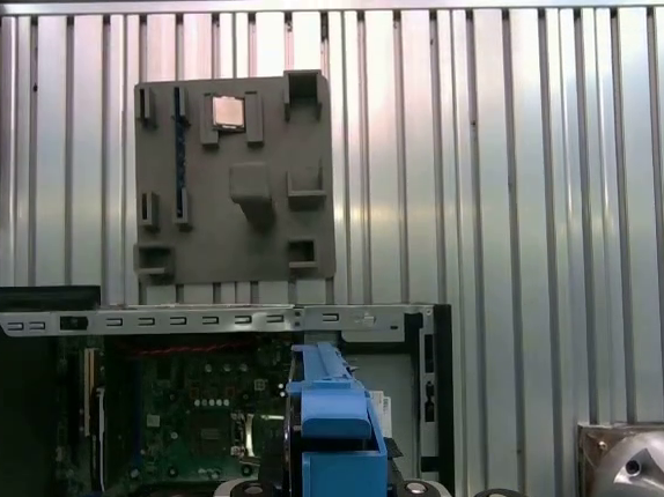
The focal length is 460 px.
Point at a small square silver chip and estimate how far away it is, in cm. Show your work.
Location: (229, 112)
Edges: (227, 96), (227, 128)
Apparent span = 128 - 96 = 32 px
True span ≈ 3.5 cm
Depth = focal length × true span / apparent span = 460 × 3.5 / 32 = 50.3 cm
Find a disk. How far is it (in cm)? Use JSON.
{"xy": [334, 462], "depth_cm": 11.6}
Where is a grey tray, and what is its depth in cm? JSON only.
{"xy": [234, 180], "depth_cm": 34.4}
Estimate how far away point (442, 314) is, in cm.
31.5
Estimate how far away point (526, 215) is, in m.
0.493
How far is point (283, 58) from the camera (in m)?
0.500
